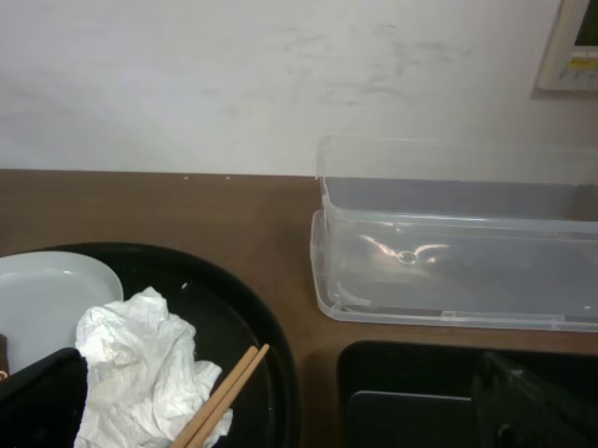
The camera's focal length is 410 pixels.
Question: Forward distance along the tool axis, fingertips to the plate seen at x=24, y=294? Answer in centimetres. Number only.
Answer: 22.8

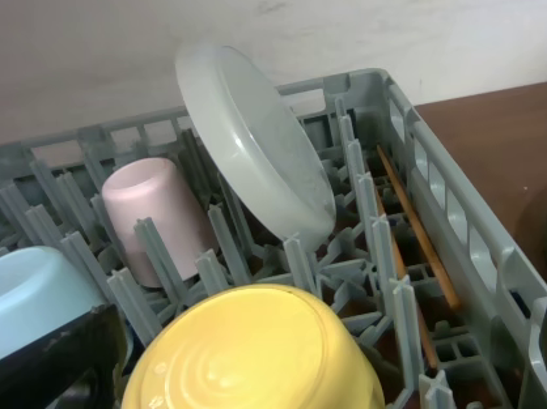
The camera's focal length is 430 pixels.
Question: Forward distance along the tool axis, fingertips to the light blue cup seen at x=28, y=293? Answer in centimetres. Number only.
Answer: 10.1

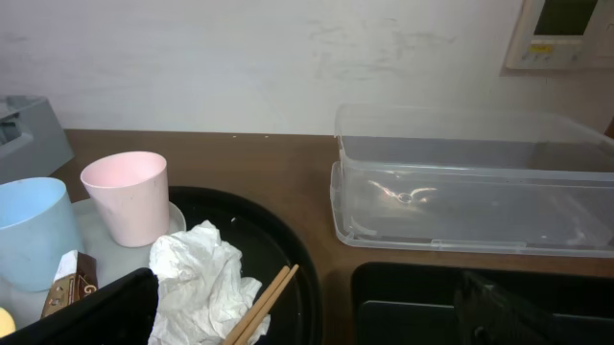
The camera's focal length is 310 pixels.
Question: Forward distance along the tool axis, fingertips to the light blue cup seen at x=39, y=230? Answer in centimetres. Number only.
Answer: 13.5

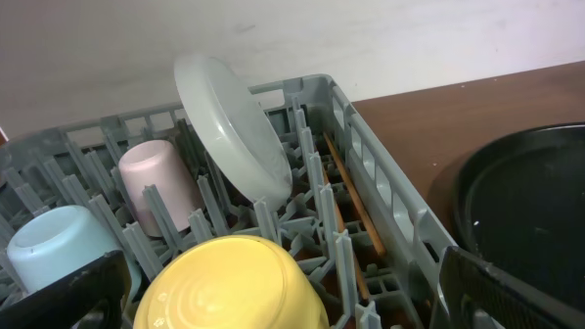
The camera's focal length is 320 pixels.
Question: Forward distance along the tool axis, fingertips to the light blue cup seen at x=64, y=240? Answer in centimetres. Number only.
Answer: 10.4

